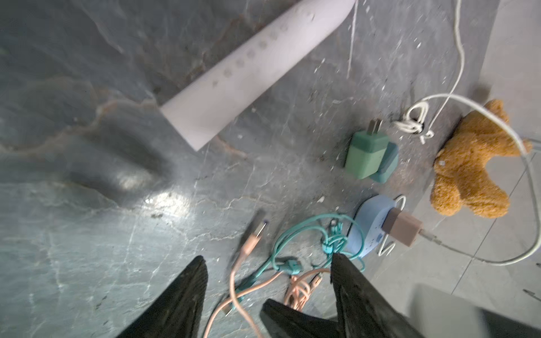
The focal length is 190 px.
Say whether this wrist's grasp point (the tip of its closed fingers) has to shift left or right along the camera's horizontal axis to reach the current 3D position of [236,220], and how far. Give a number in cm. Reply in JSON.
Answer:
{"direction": "left", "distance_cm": 2.7}

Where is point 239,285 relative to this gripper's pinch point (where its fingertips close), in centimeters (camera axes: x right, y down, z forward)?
(-3.1, 6.7, 9.6)

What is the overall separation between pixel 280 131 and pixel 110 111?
0.337ft

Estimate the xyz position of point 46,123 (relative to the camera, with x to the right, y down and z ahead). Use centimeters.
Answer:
(-8.8, -1.4, 7.4)

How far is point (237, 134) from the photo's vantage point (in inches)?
4.98

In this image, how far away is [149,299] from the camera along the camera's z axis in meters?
0.133

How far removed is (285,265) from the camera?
0.217m

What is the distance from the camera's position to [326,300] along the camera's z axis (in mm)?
406

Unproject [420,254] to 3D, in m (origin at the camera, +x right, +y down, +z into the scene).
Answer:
(0.523, 0.303, 0.654)

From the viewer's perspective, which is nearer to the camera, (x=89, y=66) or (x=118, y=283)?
(x=89, y=66)

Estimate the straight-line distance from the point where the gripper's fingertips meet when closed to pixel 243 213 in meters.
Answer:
0.066

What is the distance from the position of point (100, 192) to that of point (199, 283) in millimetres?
64

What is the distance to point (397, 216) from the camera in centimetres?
31.2

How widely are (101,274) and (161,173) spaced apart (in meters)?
0.064

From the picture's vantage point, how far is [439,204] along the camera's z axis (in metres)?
0.561

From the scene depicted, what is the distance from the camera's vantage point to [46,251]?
0.089 metres

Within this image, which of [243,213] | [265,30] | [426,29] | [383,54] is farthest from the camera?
[426,29]

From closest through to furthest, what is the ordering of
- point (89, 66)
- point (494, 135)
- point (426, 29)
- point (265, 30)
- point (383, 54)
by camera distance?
point (89, 66) < point (265, 30) < point (383, 54) < point (426, 29) < point (494, 135)

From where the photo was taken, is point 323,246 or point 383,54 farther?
point 323,246

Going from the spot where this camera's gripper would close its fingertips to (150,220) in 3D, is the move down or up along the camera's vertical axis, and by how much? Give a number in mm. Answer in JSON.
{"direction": "up", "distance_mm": 18}

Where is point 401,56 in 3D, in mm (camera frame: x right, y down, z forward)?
(152, -114, 218)

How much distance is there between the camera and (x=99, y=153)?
8.7 centimetres

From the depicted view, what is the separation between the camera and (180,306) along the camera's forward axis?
6.8cm

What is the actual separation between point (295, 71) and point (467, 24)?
38.9 centimetres

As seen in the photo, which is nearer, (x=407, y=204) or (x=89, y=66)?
(x=89, y=66)

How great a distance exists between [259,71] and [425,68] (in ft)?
0.992
